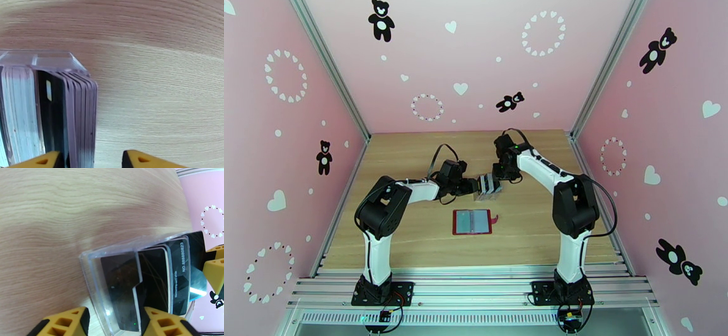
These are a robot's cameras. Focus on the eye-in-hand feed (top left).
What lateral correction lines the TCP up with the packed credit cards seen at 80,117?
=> 7 mm to the left.
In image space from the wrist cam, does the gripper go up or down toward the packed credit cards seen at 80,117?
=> Up.
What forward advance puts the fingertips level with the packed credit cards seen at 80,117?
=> ~8 mm.
